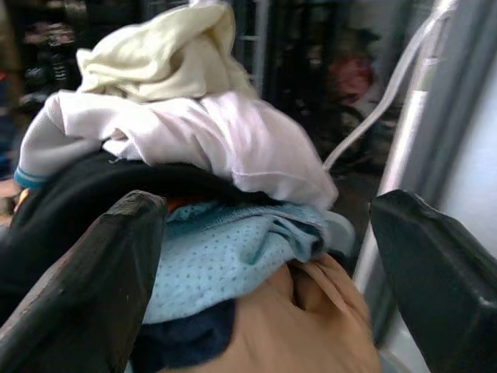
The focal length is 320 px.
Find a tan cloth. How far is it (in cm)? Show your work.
Pixel: (172, 56)
Endpoints: (76, 56), (230, 48)
Size in pixels = √((230 − 76)² + (56 − 48)²) = 154 px
Physical size ≈ 14.2 cm
Distance = focal length × physical size ÷ size in pixels = 320 × 14.2 ÷ 154 = 29.5 cm
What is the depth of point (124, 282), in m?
0.070
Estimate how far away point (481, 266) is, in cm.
6.3
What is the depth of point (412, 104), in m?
0.702
